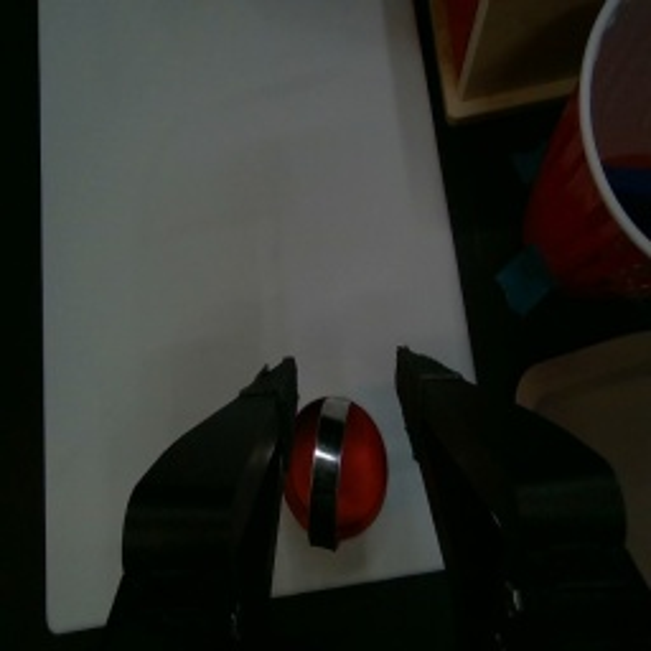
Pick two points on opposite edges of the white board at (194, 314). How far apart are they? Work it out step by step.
True size ≈ 26.2 cm
Endpoints: (43, 316), (460, 312)
Apparent size = sqrt((460 - 43)^2 + (316 - 312)^2) = 417 px
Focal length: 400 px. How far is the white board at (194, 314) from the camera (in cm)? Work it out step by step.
Depth = focal length * true size / apparent size = 400 * 26.2 / 417 = 25.1 cm
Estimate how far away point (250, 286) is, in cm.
24.3
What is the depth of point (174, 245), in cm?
25.0
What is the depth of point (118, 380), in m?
0.244
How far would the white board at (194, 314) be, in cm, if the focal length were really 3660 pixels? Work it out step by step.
Depth = focal length * true size / apparent size = 3660 * 26.2 / 417 = 230.0 cm
